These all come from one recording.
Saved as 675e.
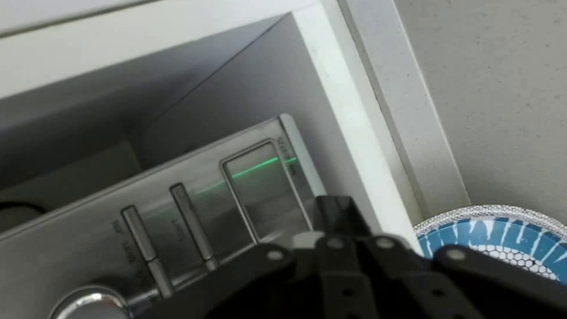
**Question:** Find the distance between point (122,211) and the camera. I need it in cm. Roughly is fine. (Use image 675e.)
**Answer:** Approx. 16 cm.

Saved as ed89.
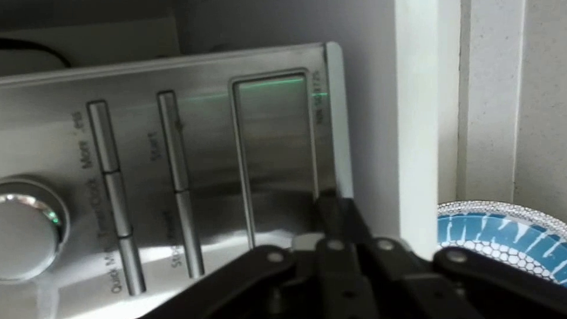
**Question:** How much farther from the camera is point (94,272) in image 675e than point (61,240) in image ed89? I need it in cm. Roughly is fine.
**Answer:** 3 cm.

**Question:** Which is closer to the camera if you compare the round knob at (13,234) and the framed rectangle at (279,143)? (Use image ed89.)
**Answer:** The round knob.

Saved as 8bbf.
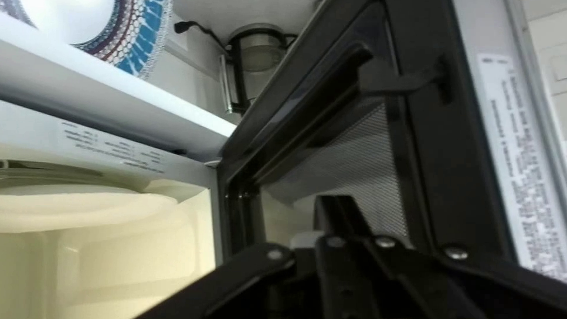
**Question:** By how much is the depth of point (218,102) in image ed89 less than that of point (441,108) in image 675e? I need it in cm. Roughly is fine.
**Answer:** 64 cm.

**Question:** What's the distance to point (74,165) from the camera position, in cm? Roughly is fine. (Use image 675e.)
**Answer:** Approx. 47 cm.

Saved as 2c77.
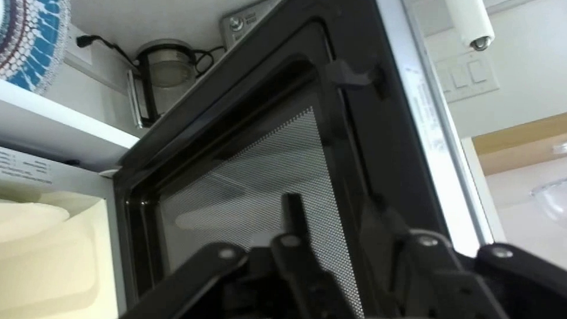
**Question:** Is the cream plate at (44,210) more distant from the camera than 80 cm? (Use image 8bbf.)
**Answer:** No.

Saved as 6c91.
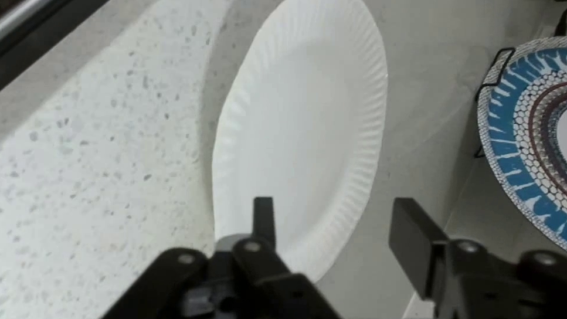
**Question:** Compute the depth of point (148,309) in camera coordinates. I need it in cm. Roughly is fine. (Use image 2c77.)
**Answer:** Approx. 9 cm.

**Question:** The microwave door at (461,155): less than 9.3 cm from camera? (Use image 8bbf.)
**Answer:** No.

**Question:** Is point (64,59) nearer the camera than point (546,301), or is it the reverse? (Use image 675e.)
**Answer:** Point (546,301).

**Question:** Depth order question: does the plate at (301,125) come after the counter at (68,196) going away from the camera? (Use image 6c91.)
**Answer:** Yes.

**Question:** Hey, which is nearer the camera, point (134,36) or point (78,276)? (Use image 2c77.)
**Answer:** Point (78,276).

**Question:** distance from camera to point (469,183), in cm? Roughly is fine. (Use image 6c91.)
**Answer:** Approx. 79 cm.

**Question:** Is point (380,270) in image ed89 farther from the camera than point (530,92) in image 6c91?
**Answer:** No.

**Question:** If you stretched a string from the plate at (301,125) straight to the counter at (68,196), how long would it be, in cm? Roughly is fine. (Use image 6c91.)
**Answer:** Approx. 17 cm.

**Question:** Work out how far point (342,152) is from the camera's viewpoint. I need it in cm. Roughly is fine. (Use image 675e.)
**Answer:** Approx. 21 cm.

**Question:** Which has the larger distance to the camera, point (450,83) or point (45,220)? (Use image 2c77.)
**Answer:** Point (450,83).

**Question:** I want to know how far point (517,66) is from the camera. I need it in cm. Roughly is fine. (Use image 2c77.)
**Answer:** Approx. 113 cm.

